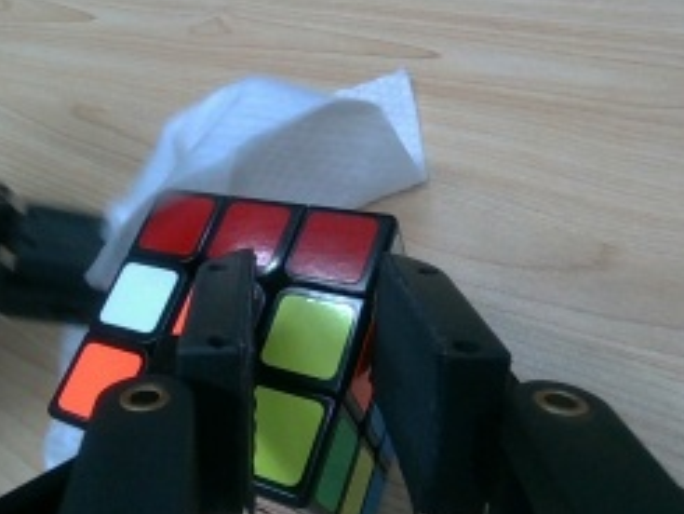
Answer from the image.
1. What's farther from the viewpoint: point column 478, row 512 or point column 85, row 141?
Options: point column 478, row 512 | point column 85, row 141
point column 85, row 141
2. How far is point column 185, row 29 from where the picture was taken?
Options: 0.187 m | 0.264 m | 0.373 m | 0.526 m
0.264 m
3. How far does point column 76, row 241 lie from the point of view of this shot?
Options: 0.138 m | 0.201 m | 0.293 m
0.138 m
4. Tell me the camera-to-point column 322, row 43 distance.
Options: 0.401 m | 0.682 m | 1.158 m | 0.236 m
0.236 m
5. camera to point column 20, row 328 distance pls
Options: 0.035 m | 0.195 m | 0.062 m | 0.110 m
0.195 m
